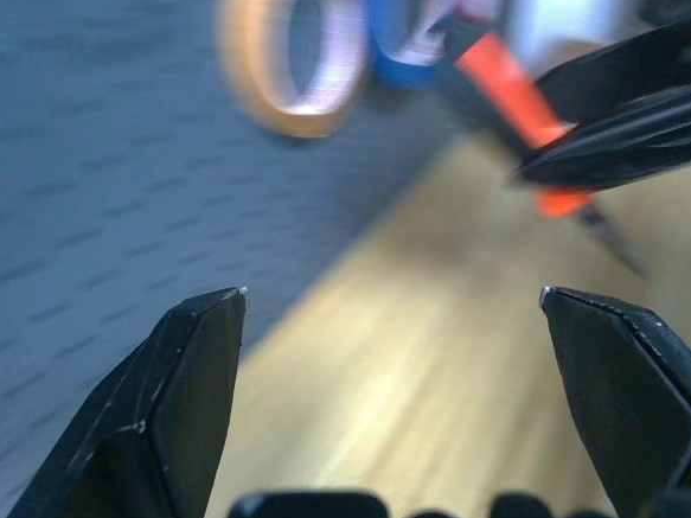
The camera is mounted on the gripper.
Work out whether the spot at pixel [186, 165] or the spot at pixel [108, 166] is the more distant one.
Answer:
The spot at pixel [186, 165].
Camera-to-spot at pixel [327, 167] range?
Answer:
12.5 in.
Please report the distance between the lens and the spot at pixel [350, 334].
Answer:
13.8 in.
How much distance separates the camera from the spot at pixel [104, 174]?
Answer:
7.7 in.
